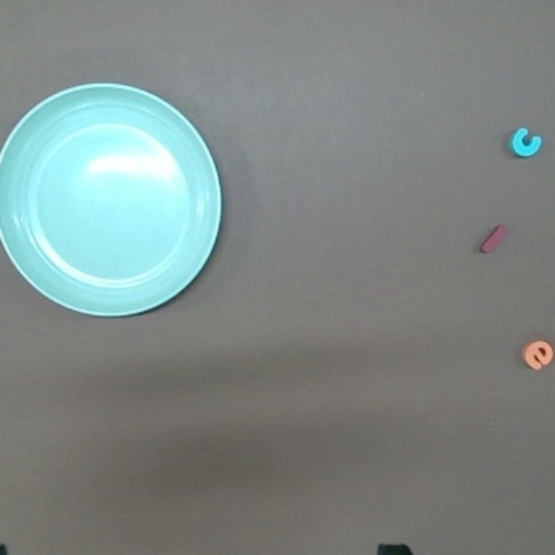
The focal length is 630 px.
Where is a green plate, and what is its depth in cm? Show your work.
Position in the image: (105, 185)
Endpoints: (106, 84), (106, 316)
Apparent size = 316 − 84 = 232 px
Actual size ≈ 19.8 cm
Depth = focal length × actual size / apparent size = 630 × 19.8 / 232 = 53.8 cm
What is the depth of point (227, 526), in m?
0.607
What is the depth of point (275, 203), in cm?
56.0
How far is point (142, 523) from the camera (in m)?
0.607
